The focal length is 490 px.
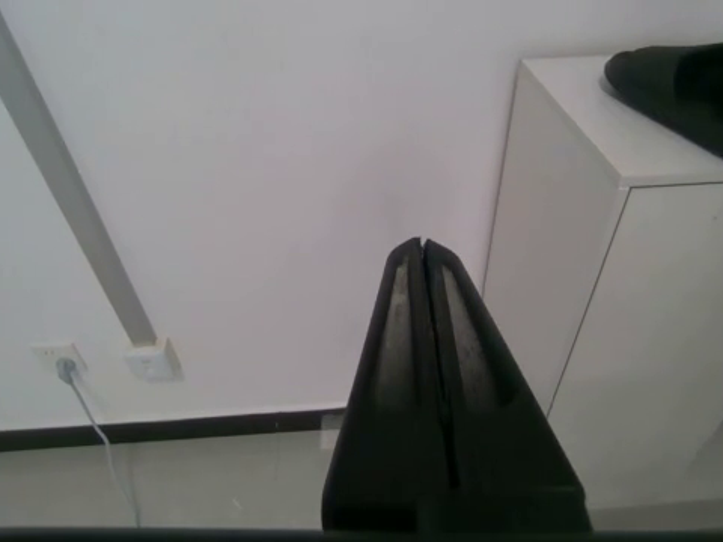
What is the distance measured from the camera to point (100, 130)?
596 millimetres

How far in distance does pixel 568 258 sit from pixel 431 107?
0.255 metres

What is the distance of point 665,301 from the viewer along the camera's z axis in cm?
42.6

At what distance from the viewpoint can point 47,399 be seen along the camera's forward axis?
93.6cm

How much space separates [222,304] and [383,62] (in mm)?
445

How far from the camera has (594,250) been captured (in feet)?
1.322

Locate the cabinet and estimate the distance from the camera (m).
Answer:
[686,301], 0.429 m

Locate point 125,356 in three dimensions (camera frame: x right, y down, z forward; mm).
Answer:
(-386, 140, 825)

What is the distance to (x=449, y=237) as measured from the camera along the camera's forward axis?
0.715m

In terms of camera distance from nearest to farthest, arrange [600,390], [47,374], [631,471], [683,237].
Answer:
[683,237], [600,390], [631,471], [47,374]

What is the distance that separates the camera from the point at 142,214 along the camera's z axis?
2.213ft

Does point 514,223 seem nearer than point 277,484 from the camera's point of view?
Yes

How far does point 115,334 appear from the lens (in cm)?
82.7

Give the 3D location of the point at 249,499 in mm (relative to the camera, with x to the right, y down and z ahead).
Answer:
(-212, 434, 941)

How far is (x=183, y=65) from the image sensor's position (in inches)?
21.72

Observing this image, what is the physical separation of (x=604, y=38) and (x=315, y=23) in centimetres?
32.5

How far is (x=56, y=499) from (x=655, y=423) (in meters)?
1.047

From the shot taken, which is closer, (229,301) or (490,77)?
(490,77)
